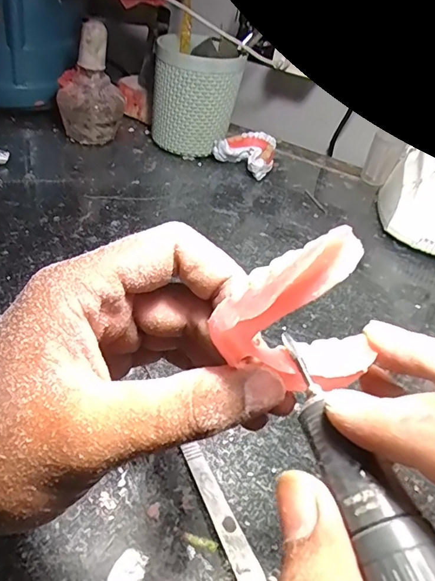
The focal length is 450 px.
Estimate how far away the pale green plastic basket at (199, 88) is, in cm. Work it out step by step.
Edges: (175, 33), (175, 154)
Physical span ≈ 13.3 cm
Apparent span = 154 - 33 = 121 px
Depth = focal length · physical span / apparent span = 450 · 13.3 / 121 = 49.5 cm
